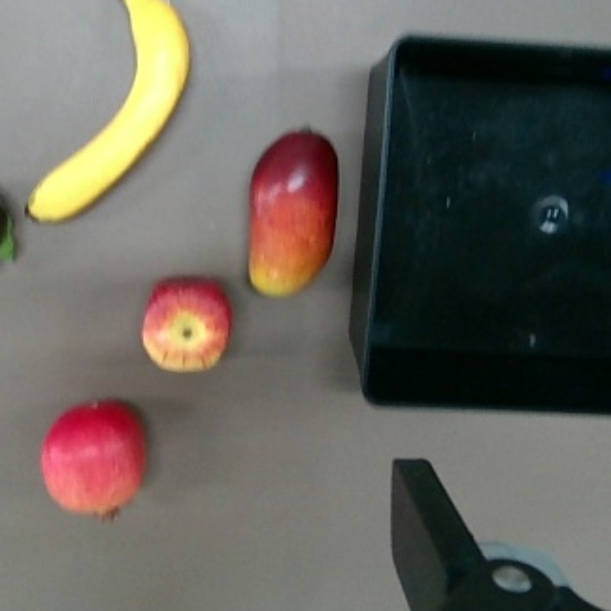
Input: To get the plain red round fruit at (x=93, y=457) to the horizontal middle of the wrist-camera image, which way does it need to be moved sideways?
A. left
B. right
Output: B
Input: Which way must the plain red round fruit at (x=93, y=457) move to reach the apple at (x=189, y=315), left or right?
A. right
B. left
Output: A
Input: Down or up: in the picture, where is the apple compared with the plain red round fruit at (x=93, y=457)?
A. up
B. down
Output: A
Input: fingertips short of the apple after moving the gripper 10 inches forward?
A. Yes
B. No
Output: A
